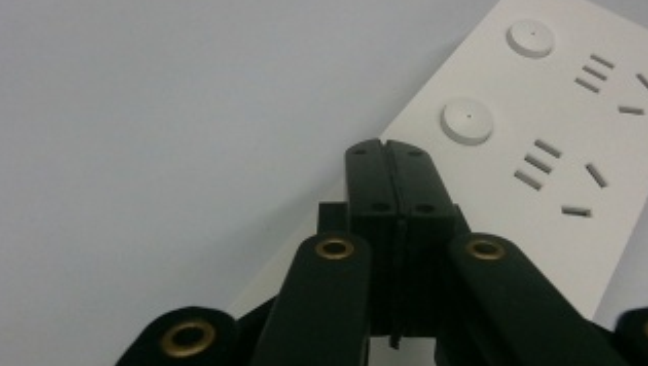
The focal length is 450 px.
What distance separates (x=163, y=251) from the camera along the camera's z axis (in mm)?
135

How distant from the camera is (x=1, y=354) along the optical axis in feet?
0.393

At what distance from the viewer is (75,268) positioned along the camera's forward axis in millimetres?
132

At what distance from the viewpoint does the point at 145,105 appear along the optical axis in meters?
0.164

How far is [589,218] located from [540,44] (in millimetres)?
60

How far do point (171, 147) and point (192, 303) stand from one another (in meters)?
0.056

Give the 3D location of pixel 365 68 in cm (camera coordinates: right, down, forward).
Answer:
(1.6, -4.4, 17.5)

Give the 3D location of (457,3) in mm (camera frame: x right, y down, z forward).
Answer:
(59, -80, 197)

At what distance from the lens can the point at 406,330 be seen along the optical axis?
3.26 inches

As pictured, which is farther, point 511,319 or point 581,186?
point 581,186

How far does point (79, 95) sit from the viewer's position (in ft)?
0.543

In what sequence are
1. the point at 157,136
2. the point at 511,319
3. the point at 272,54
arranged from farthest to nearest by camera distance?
the point at 272,54
the point at 157,136
the point at 511,319

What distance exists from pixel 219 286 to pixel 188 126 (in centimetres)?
6.0

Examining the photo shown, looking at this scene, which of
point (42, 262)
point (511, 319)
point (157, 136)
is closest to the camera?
point (511, 319)

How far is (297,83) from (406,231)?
4.12 inches

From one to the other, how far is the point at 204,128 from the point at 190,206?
3.1 centimetres

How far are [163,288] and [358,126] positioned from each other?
0.275 ft

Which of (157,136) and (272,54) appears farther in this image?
(272,54)

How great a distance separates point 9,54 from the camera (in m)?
0.175

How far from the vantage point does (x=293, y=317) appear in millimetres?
60

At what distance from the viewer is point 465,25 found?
0.190 m

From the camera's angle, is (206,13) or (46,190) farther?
(206,13)

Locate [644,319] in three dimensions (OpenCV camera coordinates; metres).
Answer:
(0.046, 0.020, 0.060)
